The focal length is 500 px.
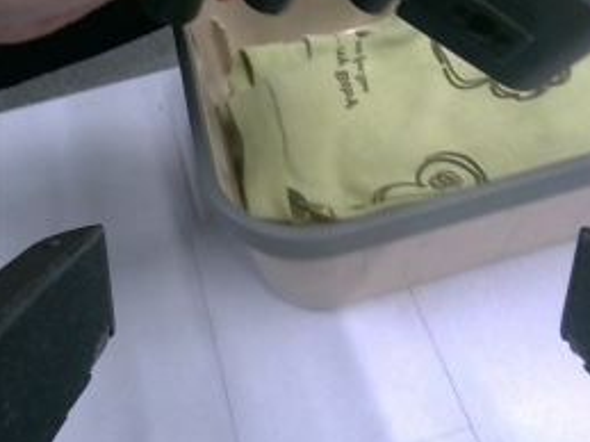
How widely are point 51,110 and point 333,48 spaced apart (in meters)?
0.180

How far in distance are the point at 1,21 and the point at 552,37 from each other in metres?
0.137

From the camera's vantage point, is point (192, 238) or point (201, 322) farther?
point (192, 238)

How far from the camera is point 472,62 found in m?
0.101

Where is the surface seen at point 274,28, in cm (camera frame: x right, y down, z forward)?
(-1.2, -11.6, 29.7)

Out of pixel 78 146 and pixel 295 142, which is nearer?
pixel 295 142

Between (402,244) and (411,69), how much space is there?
11.8 cm

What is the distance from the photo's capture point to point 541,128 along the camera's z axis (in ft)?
0.734

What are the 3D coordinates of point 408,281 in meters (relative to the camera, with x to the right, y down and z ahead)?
(0.049, 0.026, 0.215)

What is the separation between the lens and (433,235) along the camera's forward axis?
0.566ft

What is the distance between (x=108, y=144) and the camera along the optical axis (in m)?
0.289

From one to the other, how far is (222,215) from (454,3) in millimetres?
94

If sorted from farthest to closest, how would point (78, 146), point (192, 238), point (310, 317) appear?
point (78, 146), point (192, 238), point (310, 317)

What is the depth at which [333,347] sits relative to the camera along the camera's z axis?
0.219 m

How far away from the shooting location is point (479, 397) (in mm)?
203

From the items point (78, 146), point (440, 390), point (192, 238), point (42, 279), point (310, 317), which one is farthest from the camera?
point (78, 146)

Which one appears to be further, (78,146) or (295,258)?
(78,146)

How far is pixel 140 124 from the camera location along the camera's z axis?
29.4 centimetres

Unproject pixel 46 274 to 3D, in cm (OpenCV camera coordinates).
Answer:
(-3.7, 0.8, 7.3)

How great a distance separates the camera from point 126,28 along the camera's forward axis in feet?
3.431

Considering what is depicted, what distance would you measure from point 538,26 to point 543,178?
0.070 meters

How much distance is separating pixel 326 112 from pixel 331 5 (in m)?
0.100

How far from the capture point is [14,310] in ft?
0.211
